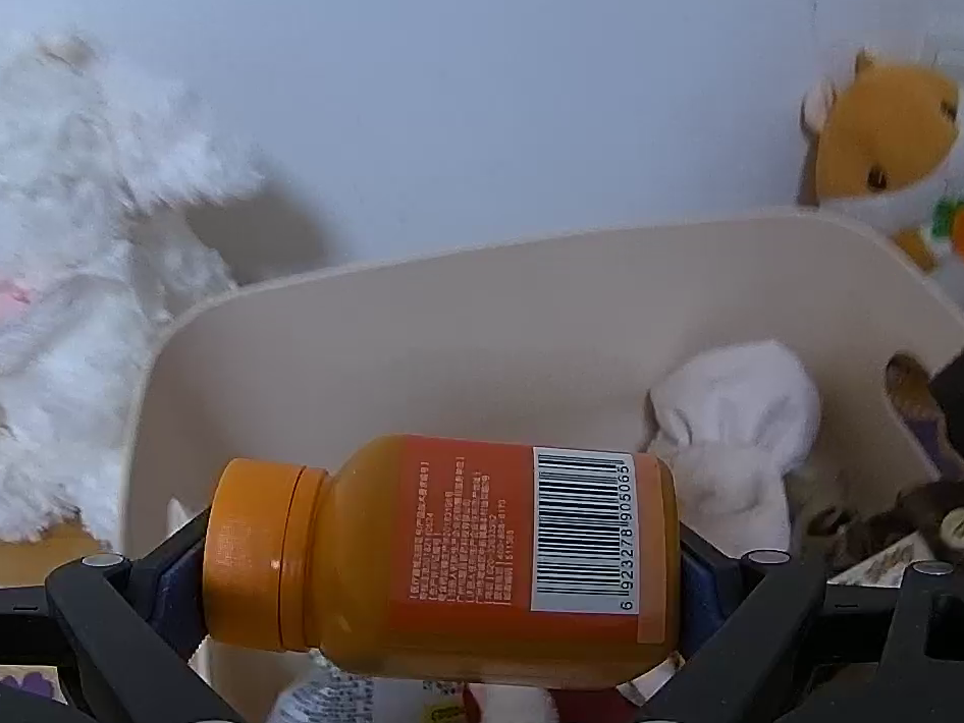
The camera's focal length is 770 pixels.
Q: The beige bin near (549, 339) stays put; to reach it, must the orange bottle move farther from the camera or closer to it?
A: farther
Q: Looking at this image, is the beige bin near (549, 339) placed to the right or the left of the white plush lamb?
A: right
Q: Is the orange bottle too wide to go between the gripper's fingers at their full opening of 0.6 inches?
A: Yes.
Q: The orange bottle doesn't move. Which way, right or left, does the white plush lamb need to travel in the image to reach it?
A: right
